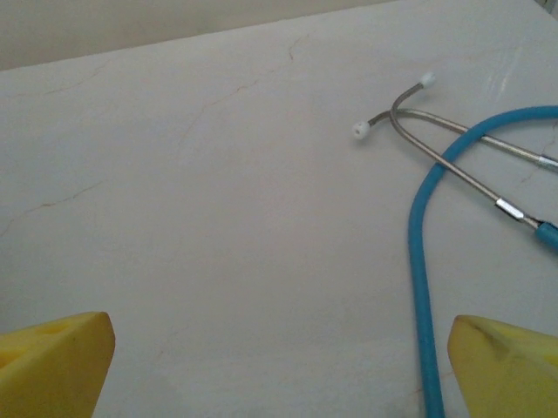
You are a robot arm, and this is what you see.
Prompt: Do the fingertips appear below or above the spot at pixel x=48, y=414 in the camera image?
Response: In the camera image, the fingertips are above the spot at pixel x=48, y=414.

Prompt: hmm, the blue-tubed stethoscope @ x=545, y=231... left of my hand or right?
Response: From what I can see, right.

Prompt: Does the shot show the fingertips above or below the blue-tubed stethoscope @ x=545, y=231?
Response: The fingertips appear below the blue-tubed stethoscope @ x=545, y=231 in the shot.

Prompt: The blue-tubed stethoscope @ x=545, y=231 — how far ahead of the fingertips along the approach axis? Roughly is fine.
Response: Roughly 3in ahead of the tips.

